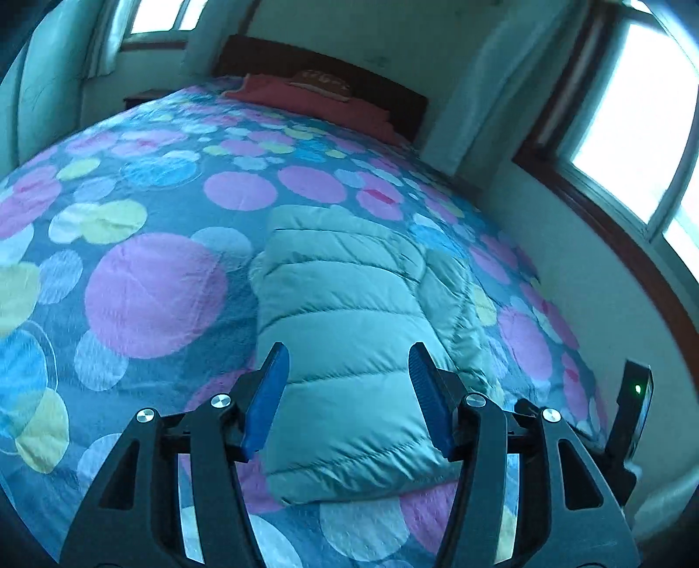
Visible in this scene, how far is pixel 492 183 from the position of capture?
100.1 cm

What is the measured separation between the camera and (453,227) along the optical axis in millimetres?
702

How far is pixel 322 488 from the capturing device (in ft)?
0.398

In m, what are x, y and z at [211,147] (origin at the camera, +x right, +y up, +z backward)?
(-0.331, 0.325, -0.523)

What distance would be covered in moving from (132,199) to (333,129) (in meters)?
1.027

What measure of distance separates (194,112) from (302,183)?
649 millimetres

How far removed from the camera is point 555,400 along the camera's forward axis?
1.135 ft

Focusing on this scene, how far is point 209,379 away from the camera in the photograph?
0.651 ft

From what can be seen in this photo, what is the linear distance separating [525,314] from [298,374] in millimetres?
536

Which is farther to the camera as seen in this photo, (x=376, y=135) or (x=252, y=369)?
(x=376, y=135)

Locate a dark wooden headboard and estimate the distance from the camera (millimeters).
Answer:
(279, 57), 1235 millimeters

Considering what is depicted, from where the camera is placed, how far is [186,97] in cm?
84.7

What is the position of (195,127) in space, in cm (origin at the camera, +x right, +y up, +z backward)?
(-45.3, 45.4, -59.6)

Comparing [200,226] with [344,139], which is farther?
[344,139]

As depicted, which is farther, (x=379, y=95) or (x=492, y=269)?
(x=379, y=95)

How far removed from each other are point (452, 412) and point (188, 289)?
0.271 meters

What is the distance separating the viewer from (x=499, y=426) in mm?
60

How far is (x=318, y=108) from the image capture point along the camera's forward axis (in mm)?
1179

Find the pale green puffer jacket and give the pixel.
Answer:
(344, 331)

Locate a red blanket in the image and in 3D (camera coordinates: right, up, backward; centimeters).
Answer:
(315,102), at (-18.6, 94.3, -117.2)
